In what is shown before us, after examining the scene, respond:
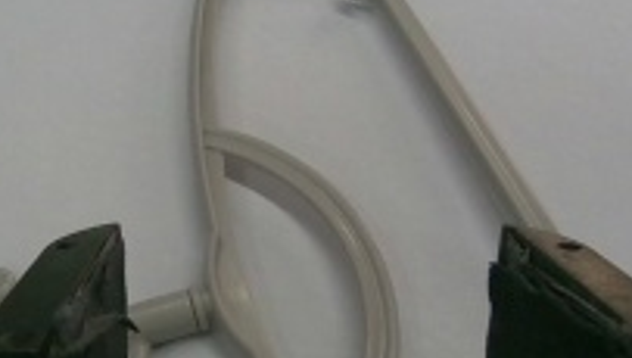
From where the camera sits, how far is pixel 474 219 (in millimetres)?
225

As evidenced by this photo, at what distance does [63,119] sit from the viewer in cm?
23.8

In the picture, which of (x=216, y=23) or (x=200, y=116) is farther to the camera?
(x=216, y=23)

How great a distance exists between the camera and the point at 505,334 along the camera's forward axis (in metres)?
0.10

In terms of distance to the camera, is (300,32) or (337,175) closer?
(337,175)

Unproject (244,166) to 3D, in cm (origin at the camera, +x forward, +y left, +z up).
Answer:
(23.0, 2.5, 0.4)

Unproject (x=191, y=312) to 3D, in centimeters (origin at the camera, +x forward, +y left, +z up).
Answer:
(19.0, 3.6, -3.9)

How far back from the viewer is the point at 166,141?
0.23m

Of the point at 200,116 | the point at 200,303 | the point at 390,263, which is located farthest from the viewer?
the point at 200,116

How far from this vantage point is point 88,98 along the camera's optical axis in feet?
0.80

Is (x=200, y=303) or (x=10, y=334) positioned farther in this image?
(x=200, y=303)

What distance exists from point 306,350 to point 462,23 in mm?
151

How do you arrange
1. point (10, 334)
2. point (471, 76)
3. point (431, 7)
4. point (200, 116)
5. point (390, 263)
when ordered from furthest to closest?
point (431, 7), point (471, 76), point (200, 116), point (390, 263), point (10, 334)

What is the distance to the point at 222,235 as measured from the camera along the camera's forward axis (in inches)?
8.43

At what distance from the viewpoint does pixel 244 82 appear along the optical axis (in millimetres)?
254

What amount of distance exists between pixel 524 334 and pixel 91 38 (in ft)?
0.72

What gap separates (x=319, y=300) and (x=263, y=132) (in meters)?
0.07

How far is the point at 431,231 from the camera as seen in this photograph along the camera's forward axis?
221 millimetres

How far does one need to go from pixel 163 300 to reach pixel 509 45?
167 millimetres

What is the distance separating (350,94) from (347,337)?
0.312 feet

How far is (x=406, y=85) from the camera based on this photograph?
0.26 metres

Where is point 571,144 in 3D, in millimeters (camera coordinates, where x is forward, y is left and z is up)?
(246, -88, 11)

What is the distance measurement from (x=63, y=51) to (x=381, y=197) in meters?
0.13
